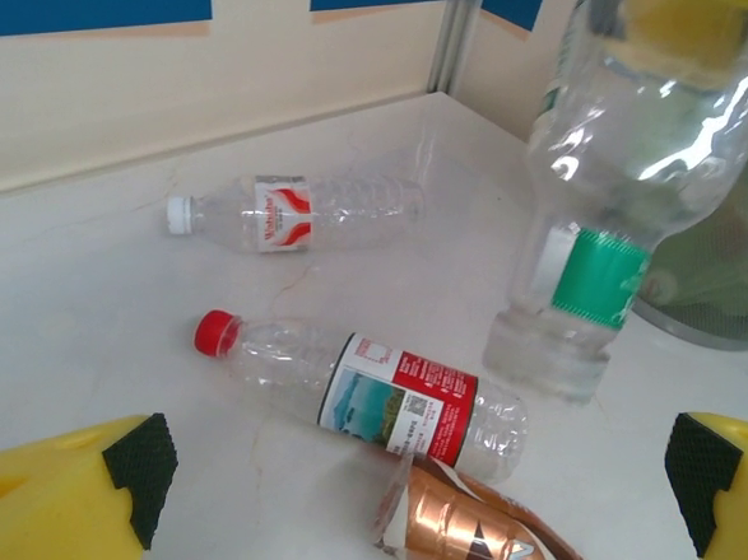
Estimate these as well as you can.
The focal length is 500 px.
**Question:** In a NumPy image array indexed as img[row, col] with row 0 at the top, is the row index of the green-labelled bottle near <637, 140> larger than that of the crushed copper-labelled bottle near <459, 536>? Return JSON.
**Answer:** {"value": "no"}

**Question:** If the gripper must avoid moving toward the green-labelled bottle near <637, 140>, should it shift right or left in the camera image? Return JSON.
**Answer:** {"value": "left"}

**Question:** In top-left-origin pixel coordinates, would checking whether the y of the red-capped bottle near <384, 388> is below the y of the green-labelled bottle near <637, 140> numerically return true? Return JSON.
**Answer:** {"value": "no"}

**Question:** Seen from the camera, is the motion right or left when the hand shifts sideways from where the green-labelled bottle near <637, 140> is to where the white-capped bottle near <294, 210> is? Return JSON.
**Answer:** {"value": "left"}

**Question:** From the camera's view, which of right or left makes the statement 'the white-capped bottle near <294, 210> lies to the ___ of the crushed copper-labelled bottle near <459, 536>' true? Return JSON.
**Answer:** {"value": "left"}

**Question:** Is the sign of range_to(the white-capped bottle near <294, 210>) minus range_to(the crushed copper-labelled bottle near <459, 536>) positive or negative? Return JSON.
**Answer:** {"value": "positive"}

